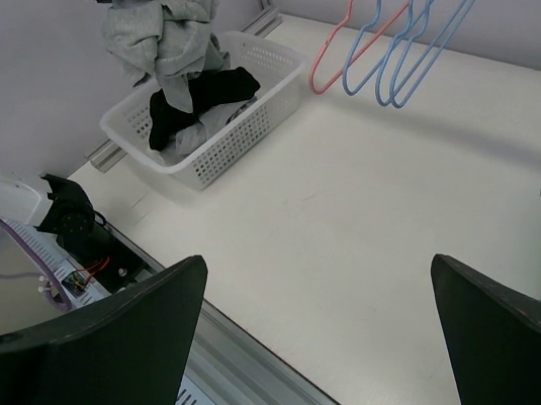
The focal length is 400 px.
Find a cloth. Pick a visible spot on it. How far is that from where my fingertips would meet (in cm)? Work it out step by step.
Where the fingertips would meet: at (317, 263), depth ≈ 14.9 cm
Cloth: at (161, 37), depth ≈ 51.5 cm
Forward = object depth - fingertip depth = 51.5 - 14.9 = 36.6 cm
Right of the fingertips ≈ -20.9 cm
Down from the fingertips ≈ -25.4 cm
Total distance = √(forward² + right² + down²) = √(36.6² + (-20.9)² + (-25.4)²) = 49.2 cm
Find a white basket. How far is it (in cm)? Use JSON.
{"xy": [275, 65], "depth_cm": 80.3}
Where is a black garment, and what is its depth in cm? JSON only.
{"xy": [214, 88], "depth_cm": 69.0}
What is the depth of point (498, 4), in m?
0.739
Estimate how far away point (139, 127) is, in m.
0.790
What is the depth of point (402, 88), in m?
0.799
